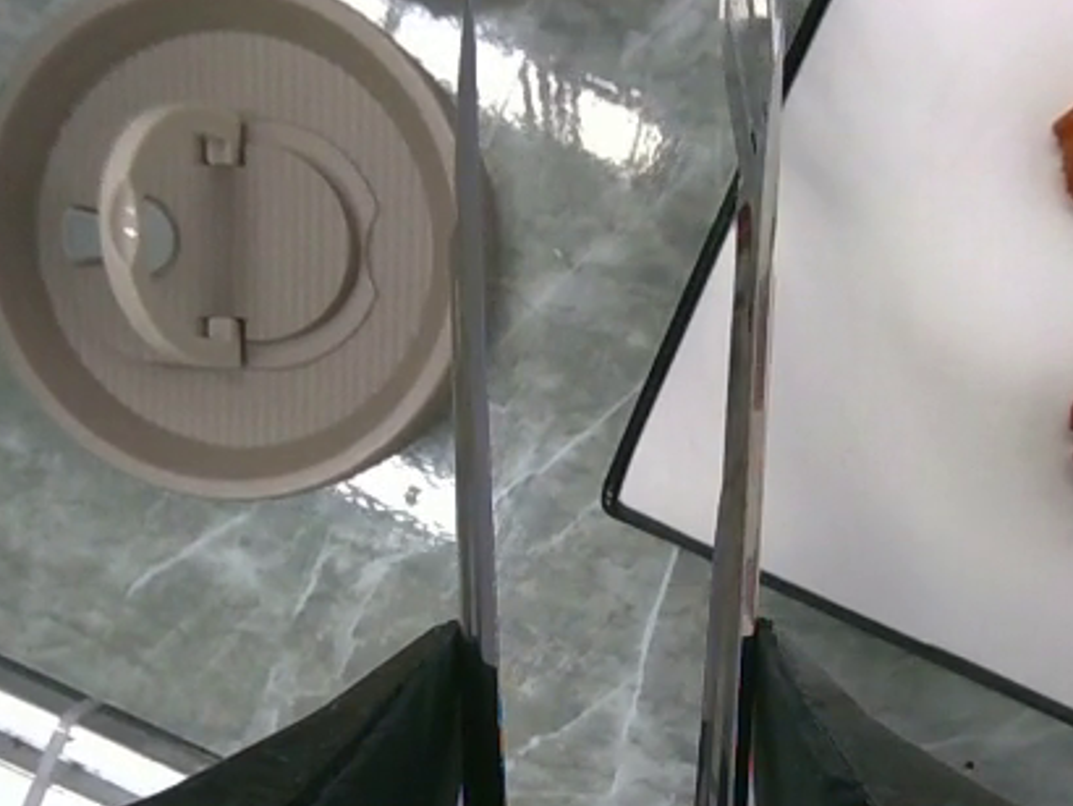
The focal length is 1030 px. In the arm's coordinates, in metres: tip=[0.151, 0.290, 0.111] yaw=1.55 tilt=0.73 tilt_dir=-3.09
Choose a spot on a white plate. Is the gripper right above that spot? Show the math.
White plate: at (964, 375)
Where the gripper would land: (654, 539)
Offset right in the image ≈ 0.068 m
Offset up in the image ≈ 0.039 m
Image right, in the arm's axes = (cos(yaw), sin(yaw)) = (cos(1.55), sin(1.55)) = (0.021, 1.000)
Image up, in the arm's axes = (-sin(yaw), cos(yaw)) = (-1.000, 0.021)
Move = offset right · image right + offset up · image up = 0.068 · (0.021, 1.000) + 0.039 · (-1.000, 0.021) = (-0.038, 0.069) m
Goal = tip + move = (0.151, 0.290) + (-0.038, 0.069) = (0.113, 0.359) m
Length of the move = √((-0.038)² + 0.069²) = 0.079 m
Lined up (within 0.02 m)? 0.079 ≥ 0.02, so no
